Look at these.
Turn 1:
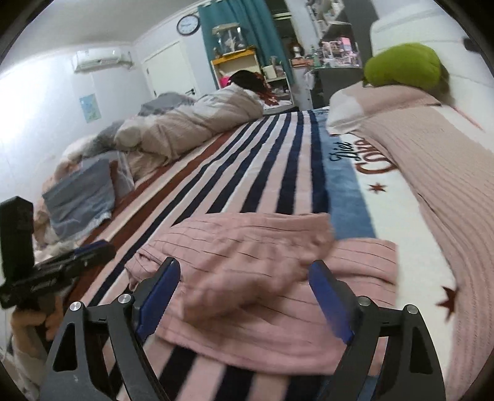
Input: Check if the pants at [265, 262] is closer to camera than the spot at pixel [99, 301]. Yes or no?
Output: Yes
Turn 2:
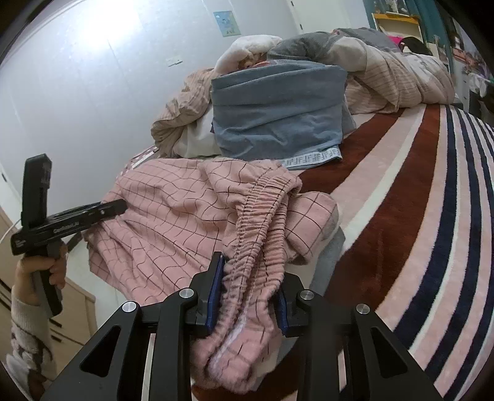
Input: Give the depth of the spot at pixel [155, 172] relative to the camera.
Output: 0.22 m from the camera.
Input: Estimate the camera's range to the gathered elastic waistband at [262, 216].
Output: Roughly 0.10 m.
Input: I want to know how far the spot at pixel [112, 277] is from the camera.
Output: Maybe 0.15 m.
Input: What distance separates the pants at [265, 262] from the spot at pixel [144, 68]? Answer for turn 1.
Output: roughly 3.95 m
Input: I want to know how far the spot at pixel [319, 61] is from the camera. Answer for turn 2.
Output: That's 0.40 m.
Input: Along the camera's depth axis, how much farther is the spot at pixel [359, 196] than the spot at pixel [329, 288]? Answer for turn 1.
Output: 0.20 m.
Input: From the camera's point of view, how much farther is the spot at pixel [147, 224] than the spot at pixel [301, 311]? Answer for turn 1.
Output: The spot at pixel [147, 224] is 0.26 m farther back.
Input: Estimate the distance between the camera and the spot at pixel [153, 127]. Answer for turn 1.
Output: I'd say 0.66 m.
